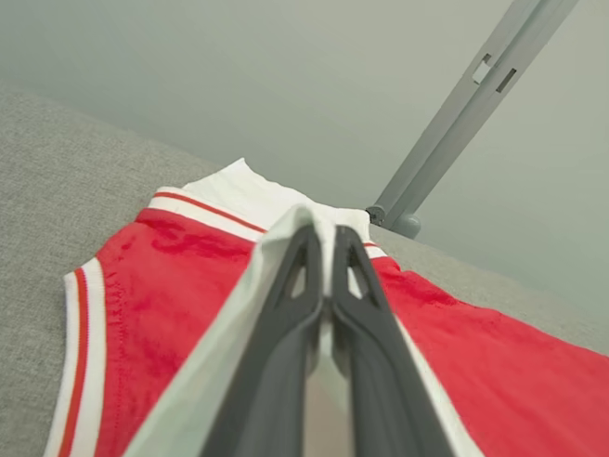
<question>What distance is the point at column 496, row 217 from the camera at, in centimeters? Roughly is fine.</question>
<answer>74</answer>
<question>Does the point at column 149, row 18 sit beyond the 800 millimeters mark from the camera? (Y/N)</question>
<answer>N</answer>
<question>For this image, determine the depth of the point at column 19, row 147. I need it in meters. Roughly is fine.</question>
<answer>0.25</answer>
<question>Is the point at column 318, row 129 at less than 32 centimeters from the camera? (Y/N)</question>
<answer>N</answer>
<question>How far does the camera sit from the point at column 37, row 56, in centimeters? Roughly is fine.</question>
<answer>56</answer>
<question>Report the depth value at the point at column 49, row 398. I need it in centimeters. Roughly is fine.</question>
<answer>16</answer>
